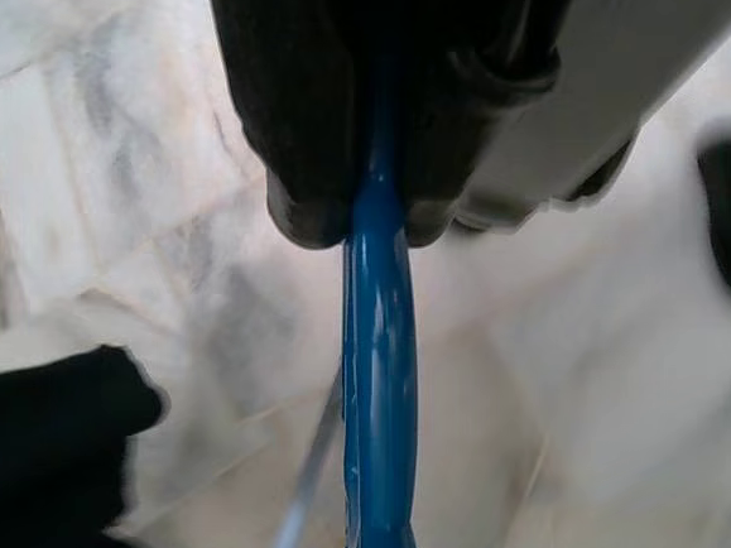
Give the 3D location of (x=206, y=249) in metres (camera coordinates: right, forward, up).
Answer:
(-0.205, 0.647, 0.032)

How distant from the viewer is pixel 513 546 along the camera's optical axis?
1.996 ft

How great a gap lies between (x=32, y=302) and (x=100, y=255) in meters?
0.125

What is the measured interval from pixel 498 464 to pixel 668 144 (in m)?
0.411

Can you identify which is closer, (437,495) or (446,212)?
(446,212)

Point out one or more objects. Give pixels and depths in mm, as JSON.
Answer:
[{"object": "pale tiled floor", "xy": [90, 147], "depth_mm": 665}]

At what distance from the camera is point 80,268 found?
67.2cm

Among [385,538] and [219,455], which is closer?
[385,538]

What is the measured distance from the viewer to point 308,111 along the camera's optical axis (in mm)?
62

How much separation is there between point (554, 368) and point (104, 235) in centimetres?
59.6

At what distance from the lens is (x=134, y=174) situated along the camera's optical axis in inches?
25.88

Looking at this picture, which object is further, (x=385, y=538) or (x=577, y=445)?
(x=577, y=445)

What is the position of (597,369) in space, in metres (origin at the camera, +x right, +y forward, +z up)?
(0.266, 0.582, -0.109)

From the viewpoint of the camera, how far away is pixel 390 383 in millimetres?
77

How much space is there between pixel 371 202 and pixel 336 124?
1.3 cm

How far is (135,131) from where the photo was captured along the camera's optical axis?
65.5 cm

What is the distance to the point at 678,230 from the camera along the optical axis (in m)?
0.562

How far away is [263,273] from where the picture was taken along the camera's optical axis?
25.08 inches
